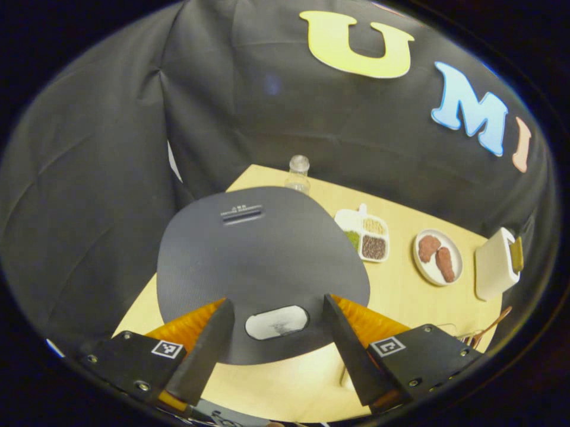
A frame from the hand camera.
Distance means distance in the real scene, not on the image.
Q: how far away is point x=389, y=237 from point x=428, y=201
A: 12.8 in.
Q: Tell me the distance from the viewpoint to point x=389, y=237.
A: 20.4 in.
Q: Point x=354, y=346 closer than point x=224, y=98?
A: Yep.
Q: Is it the case that point x=315, y=91 lies farther from the camera than point x=294, y=114?
A: Nope.
Q: What's the 3D distance point x=354, y=346 to point x=224, y=98?
A: 30.0 in.
Q: Straight-line distance, point x=315, y=91 to point x=322, y=177?
A: 14.1 in.
Q: Checking: how far is point x=322, y=177 from my camera right now?
A: 27.6 in.
Q: How far does point x=428, y=201 lie from the point of view of this shot?
A: 24.4 in.
